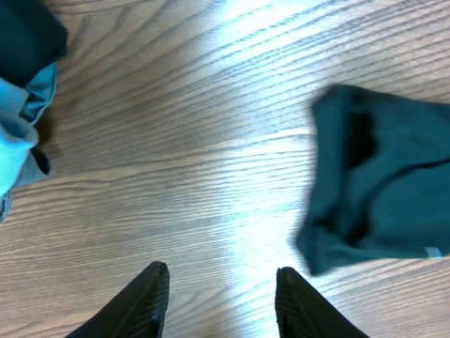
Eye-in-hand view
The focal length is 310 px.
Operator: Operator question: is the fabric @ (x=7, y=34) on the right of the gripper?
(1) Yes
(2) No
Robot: (2) No
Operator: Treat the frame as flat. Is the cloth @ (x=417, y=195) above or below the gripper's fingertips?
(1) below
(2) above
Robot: (2) above
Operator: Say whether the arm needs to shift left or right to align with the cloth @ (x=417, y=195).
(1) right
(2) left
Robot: (1) right
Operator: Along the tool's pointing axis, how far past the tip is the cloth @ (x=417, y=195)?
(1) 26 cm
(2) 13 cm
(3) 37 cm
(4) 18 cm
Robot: (4) 18 cm
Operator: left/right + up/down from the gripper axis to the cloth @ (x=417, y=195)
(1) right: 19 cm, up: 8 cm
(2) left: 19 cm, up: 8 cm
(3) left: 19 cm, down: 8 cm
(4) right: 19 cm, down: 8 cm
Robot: (4) right: 19 cm, down: 8 cm
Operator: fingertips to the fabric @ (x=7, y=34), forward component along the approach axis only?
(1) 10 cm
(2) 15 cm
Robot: (1) 10 cm
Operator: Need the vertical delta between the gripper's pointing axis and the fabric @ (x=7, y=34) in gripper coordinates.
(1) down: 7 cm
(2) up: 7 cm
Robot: (2) up: 7 cm
